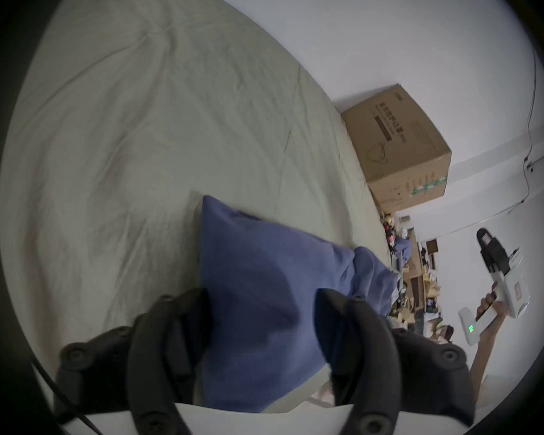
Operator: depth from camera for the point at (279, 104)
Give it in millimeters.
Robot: ~287 mm
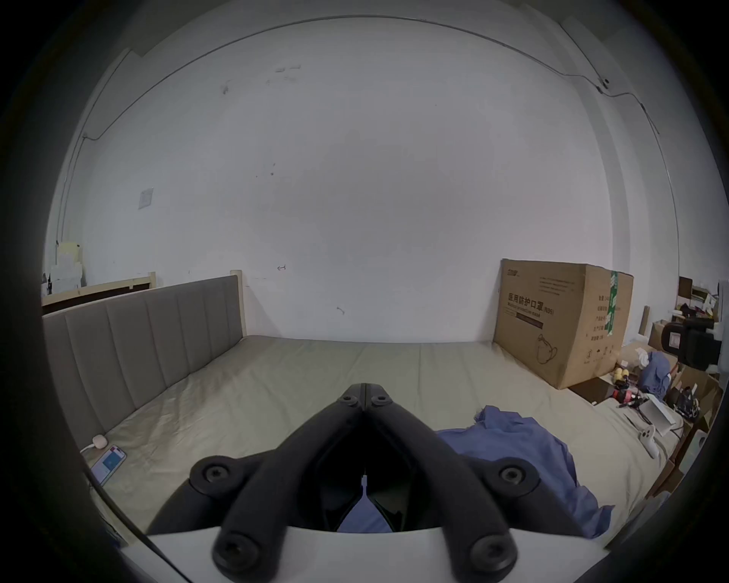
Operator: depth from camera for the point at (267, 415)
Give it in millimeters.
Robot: ~512 mm
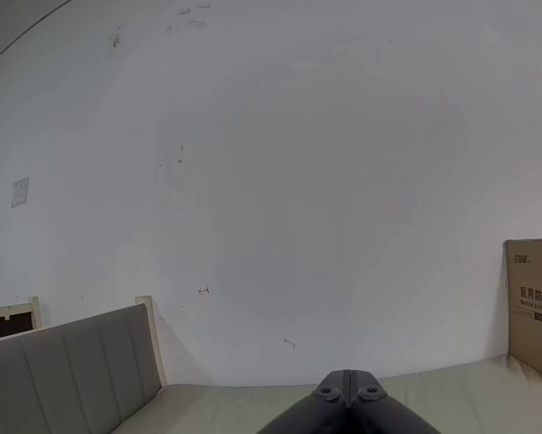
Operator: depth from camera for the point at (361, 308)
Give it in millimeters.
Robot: ~1020 mm
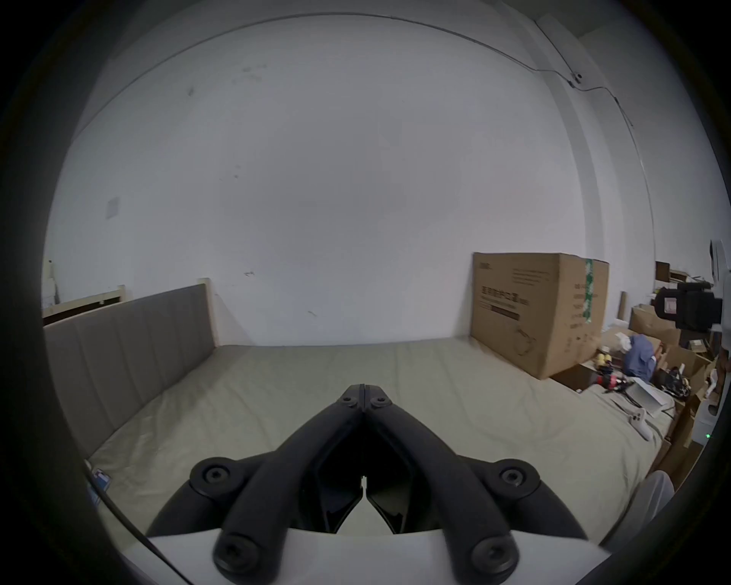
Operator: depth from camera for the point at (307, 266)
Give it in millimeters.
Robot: ~1060 mm
